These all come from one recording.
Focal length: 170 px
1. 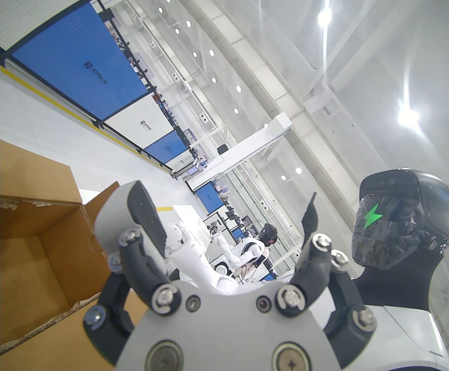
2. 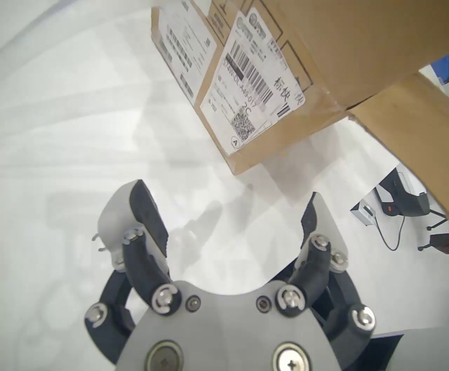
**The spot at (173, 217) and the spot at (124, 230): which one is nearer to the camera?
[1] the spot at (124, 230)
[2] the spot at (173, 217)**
[1] the spot at (124, 230)

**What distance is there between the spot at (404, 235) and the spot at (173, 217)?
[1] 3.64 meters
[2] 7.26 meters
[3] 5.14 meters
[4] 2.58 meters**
[4] 2.58 meters

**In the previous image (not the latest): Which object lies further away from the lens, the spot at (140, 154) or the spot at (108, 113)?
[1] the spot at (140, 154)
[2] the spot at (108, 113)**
[1] the spot at (140, 154)

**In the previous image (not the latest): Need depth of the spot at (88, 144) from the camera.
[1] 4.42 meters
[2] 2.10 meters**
[2] 2.10 meters

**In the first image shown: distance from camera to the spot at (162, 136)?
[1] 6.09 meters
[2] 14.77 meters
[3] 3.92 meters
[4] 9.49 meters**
[3] 3.92 meters

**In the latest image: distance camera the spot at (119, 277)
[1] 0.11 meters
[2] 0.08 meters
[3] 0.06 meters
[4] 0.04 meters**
[2] 0.08 meters

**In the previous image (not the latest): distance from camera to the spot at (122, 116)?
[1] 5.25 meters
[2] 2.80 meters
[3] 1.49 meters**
[2] 2.80 meters

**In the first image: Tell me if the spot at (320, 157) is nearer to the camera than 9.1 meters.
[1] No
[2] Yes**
[2] Yes

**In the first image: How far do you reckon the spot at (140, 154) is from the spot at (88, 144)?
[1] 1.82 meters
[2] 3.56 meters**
[1] 1.82 meters

